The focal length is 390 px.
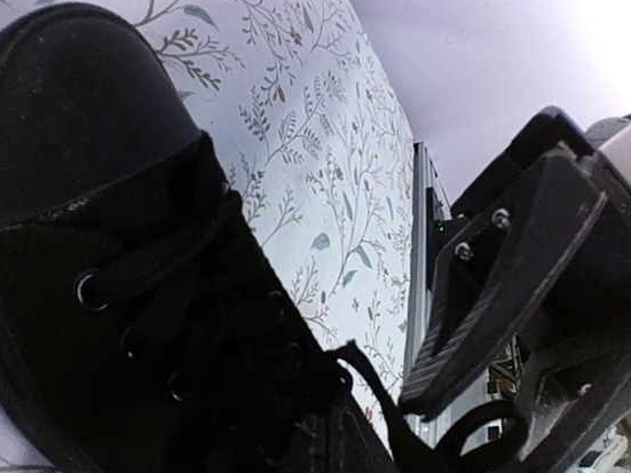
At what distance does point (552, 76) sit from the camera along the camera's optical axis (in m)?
0.531

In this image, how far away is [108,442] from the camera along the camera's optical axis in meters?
0.070

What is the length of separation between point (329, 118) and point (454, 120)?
0.419 meters

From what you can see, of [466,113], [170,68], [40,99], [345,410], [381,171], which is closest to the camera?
[40,99]

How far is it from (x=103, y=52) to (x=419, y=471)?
0.419 ft

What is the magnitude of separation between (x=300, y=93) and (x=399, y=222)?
192 mm

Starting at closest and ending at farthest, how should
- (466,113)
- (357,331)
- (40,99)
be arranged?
(40,99) < (357,331) < (466,113)

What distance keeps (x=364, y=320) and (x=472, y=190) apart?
155 mm

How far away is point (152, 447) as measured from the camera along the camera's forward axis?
0.077m

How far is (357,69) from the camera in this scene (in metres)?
0.413

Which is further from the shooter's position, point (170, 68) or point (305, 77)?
point (305, 77)

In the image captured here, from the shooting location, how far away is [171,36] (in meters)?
0.158

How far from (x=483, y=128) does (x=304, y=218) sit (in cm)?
53.8

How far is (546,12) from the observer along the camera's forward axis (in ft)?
1.494

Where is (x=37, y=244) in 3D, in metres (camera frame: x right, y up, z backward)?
(-0.054, -0.002, -0.062)

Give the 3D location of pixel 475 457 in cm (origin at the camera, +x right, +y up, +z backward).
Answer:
(4.2, -5.9, -8.6)

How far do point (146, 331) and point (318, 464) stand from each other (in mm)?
45

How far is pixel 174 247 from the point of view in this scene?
81 millimetres

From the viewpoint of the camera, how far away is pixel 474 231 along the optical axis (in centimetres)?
12.5

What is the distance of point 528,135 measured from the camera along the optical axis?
11.7 cm

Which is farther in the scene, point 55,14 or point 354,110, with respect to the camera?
point 354,110

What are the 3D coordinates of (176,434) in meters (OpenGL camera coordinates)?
(-0.033, -0.047, -0.081)

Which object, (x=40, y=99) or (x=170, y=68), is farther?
(x=170, y=68)
